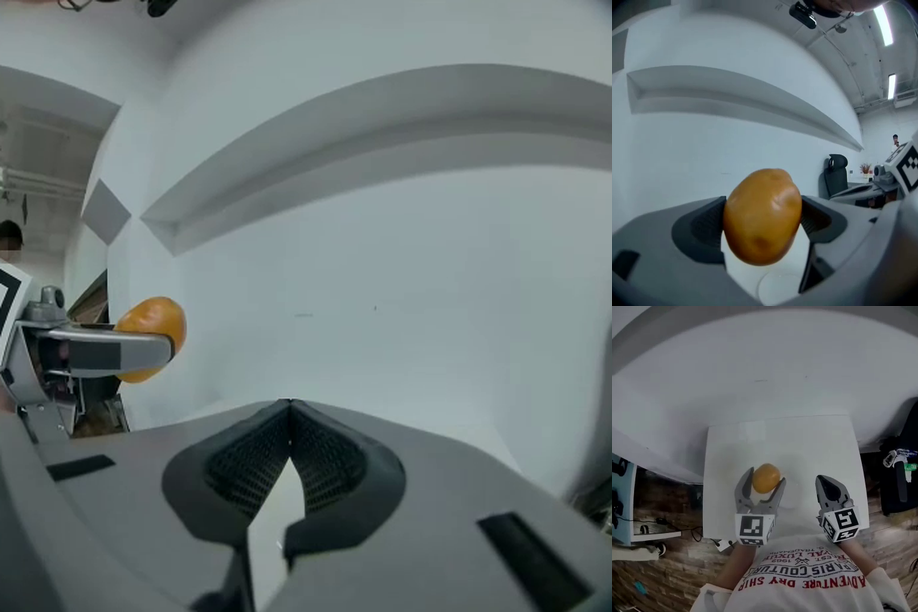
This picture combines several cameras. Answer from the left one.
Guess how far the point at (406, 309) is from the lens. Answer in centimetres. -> 41.1 centimetres
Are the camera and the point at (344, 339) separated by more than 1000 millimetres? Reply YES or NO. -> NO
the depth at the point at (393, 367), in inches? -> 16.8 inches
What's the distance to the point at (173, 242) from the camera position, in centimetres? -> 75.4 centimetres
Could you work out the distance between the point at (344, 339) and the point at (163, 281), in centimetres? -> 74.9 centimetres
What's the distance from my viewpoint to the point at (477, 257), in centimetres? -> 34.1 centimetres
